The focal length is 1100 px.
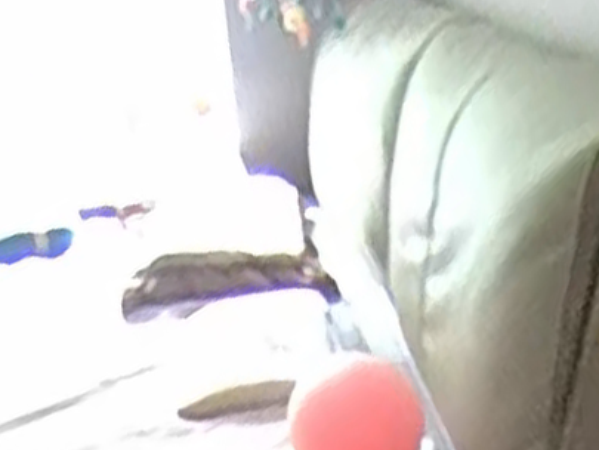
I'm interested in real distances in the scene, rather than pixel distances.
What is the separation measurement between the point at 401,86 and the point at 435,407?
81.9 cm

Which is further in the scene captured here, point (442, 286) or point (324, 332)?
point (324, 332)

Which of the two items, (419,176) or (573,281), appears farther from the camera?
(419,176)

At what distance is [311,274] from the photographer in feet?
7.827

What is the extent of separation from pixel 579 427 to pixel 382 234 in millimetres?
908

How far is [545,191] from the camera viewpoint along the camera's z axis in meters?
1.369

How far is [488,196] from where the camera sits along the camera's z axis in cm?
154.5

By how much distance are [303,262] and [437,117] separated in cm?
60.9

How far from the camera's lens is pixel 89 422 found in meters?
1.933

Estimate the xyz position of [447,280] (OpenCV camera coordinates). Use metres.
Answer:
(0.231, 0.087, 1.737)

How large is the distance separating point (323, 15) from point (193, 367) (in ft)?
4.051

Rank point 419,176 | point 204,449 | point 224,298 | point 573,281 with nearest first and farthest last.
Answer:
point 573,281
point 204,449
point 419,176
point 224,298

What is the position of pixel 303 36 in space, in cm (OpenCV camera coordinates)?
(1.1, -48.9, 287.5)

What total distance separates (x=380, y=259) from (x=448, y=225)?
52.0 cm

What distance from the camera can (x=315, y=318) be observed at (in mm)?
2146

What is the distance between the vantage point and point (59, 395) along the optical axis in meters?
2.068

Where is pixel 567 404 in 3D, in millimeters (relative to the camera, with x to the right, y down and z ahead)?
(340, 229, 1415)

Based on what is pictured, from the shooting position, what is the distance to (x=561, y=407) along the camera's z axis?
4.651 ft

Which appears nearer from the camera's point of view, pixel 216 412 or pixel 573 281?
pixel 573 281

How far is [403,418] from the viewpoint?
5.415 feet

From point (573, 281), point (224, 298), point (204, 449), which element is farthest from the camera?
point (224, 298)

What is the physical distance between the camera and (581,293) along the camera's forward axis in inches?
54.16

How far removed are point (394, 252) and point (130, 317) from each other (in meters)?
0.636
